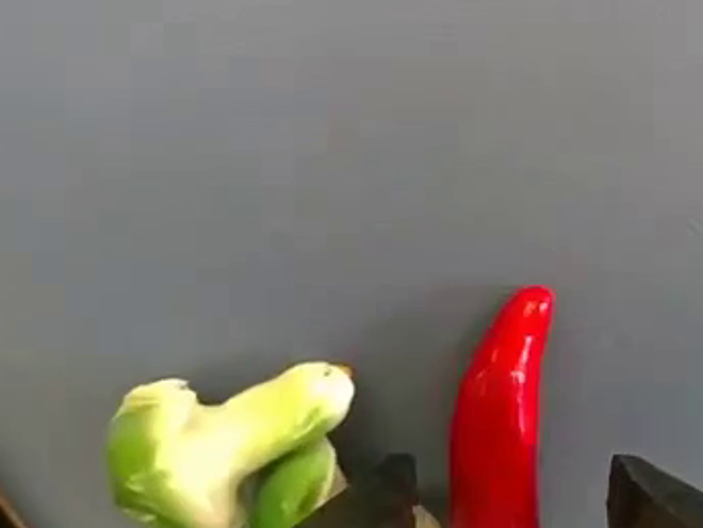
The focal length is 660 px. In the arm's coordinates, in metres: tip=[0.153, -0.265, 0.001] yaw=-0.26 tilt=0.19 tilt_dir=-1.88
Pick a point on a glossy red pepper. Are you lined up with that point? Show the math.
Glossy red pepper: pixel (511, 379)
Going straight down, the gripper lands at: (491, 465)
Error right in the image ≈ 0.003 m
Error up in the image ≈ 0.015 m
Image right, in the arm's axes = (cos(yaw), sin(yaw)) = (cos(-0.26), sin(-0.26)) = (0.966, -0.257)
Image up, in the arm's axes = (-sin(yaw), cos(yaw)) = (0.257, 0.966)
Move = error right × image right + error up × image up = 0.003 × (0.966, -0.257) + 0.015 × (0.257, 0.966) = (0.007, 0.014) m
Goal = tip + move = (0.153, -0.265) + (0.007, 0.014) = (0.160, -0.251) m
Distance to move = √(0.007² + 0.014²) = 0.016 m
Lined up (within 0.02 m)? 0.016 < 0.02, so yes
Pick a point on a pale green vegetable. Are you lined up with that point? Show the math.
Pale green vegetable: pixel (211, 451)
Going straight down, the gripper lands at: (491, 465)
Error right in the image ≈ -0.045 m
Error up in the image ≈ 0.007 m
Image right, in the arm's axes = (cos(yaw), sin(yaw)) = (cos(-0.26), sin(-0.26)) = (0.966, -0.257)
Image up, in the arm's axes = (-sin(yaw), cos(yaw)) = (0.257, 0.966)
Move = error right × image right + error up × image up = -0.045 × (0.966, -0.257) + 0.007 × (0.257, 0.966) = (-0.042, 0.018) m
Goal = tip + move = (0.153, -0.265) + (-0.042, 0.018) = (0.111, -0.247) m
Distance to move = √((-0.042)² + 0.018²) = 0.046 m
Lined up (within 0.02 m)? 0.046 ≥ 0.02, so no
